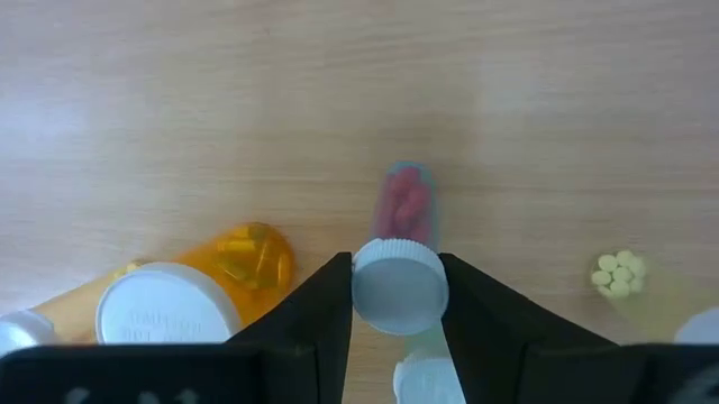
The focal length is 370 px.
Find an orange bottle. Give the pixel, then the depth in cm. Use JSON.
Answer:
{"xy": [170, 303], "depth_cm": 10.5}

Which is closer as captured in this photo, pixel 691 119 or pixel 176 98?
pixel 691 119

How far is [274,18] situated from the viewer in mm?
147

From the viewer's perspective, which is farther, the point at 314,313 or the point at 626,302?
the point at 626,302

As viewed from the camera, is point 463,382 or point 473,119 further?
point 473,119

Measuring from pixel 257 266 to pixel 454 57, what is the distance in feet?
0.390

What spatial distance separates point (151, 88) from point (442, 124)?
12.9 centimetres

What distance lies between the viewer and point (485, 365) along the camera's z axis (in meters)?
0.073

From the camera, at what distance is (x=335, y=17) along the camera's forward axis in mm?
144

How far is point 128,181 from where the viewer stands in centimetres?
17.2

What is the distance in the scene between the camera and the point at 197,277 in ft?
0.342

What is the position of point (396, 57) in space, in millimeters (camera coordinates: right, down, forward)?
(13, -59, 144)

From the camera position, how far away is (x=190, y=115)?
0.161 metres

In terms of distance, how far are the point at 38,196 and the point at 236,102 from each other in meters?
0.119

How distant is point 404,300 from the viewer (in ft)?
0.307

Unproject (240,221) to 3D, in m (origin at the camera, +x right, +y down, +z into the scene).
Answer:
(-0.056, 0.008, 0.168)

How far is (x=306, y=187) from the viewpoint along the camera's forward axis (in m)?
0.161

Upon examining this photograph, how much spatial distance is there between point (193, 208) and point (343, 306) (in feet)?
0.389
